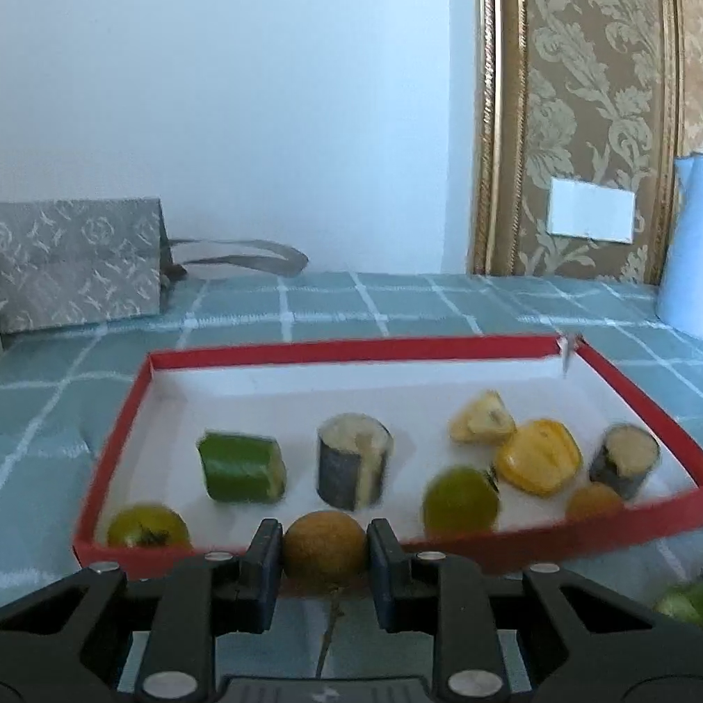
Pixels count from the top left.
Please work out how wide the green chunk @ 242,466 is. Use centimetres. 4 centimetres or so.
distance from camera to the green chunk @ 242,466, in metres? Looks like 0.24 metres.
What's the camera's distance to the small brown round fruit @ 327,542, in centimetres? Maybe 14 centimetres.
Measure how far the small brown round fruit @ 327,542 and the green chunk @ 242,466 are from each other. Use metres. Somewhere around 0.11 metres.
